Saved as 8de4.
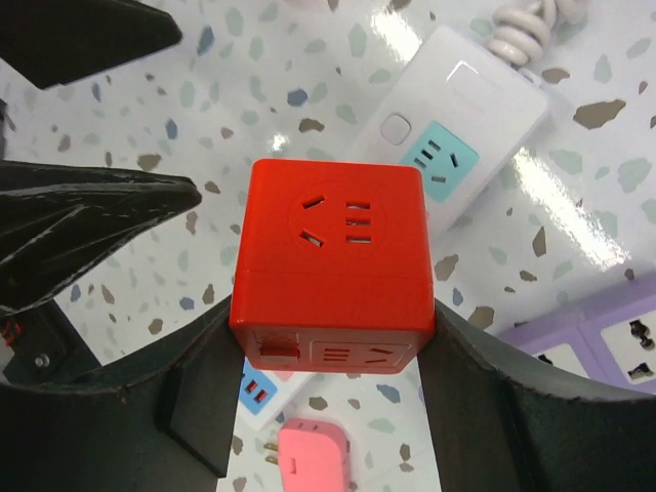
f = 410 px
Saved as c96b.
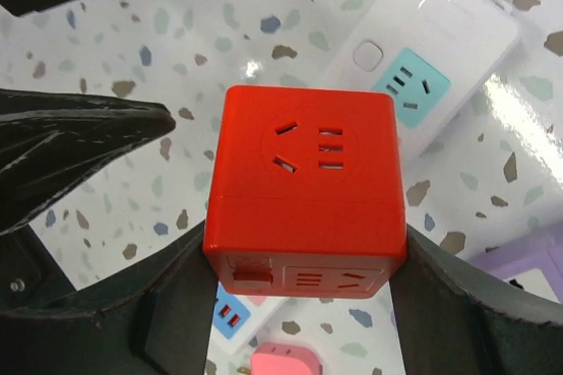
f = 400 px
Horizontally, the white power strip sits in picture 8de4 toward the right.
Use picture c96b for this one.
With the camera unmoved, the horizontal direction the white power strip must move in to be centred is left.
